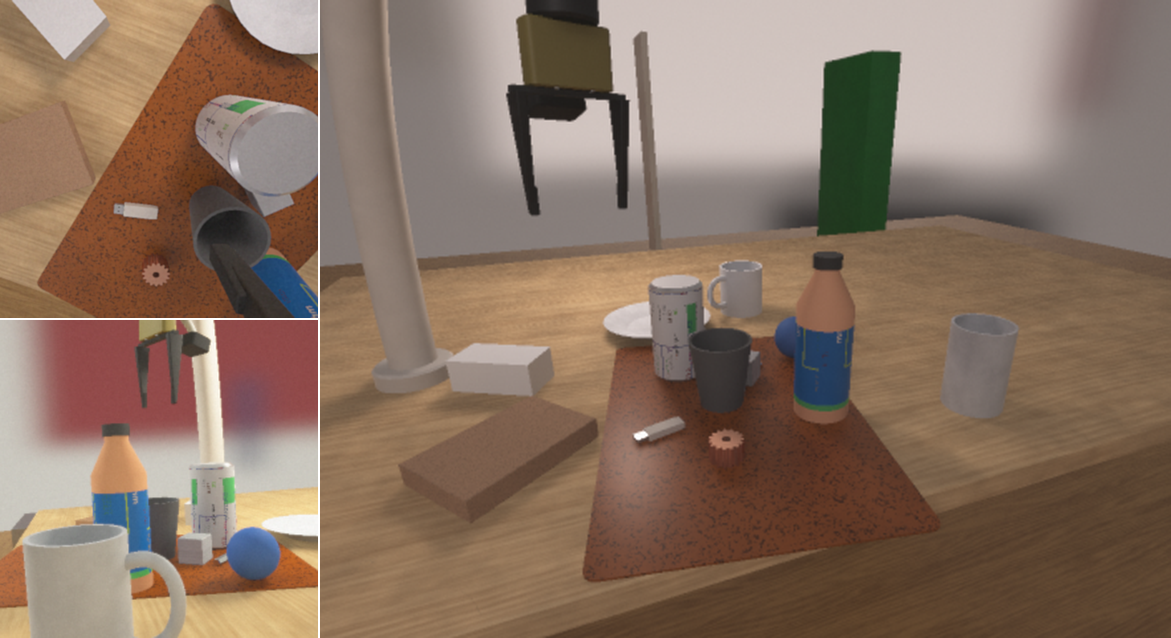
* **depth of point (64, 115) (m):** 0.278
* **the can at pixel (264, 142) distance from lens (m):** 0.198
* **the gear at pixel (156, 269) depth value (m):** 0.340
